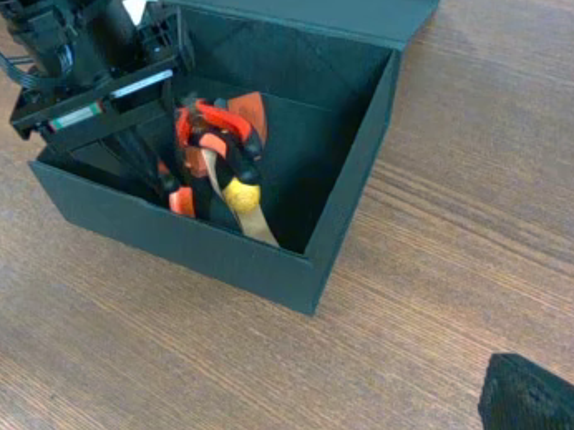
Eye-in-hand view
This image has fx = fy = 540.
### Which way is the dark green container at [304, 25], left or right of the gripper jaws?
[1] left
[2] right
[2]

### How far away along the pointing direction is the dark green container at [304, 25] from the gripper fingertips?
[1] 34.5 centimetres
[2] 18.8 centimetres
[1]

